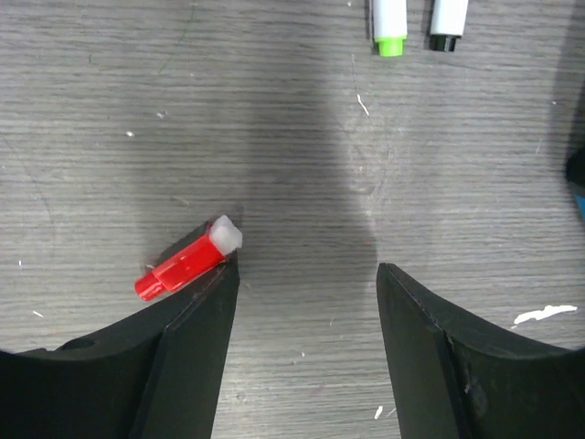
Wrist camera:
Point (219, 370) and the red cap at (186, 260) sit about 4 cm from each other.
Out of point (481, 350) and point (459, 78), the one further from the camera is point (459, 78).
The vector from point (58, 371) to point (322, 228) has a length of 11 cm.
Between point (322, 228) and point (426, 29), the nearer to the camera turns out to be point (426, 29).
